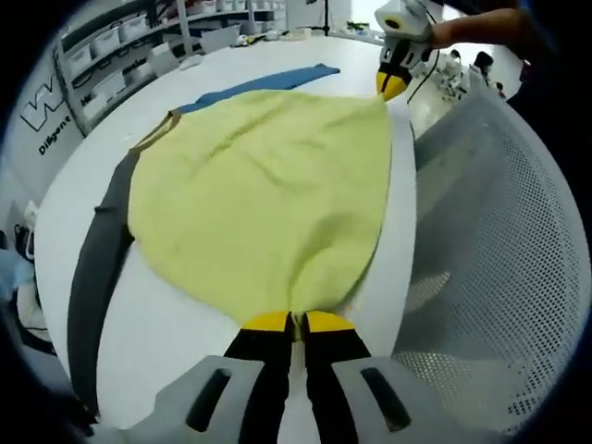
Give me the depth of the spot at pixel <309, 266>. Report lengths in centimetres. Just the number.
14.3
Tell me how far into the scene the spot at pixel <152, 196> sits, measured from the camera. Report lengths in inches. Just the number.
7.6
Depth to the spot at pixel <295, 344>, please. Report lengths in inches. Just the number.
5.0
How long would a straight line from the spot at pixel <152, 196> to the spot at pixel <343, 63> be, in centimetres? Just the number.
70.0
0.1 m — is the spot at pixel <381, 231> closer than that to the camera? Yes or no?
no
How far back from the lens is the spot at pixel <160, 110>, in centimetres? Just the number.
35.0
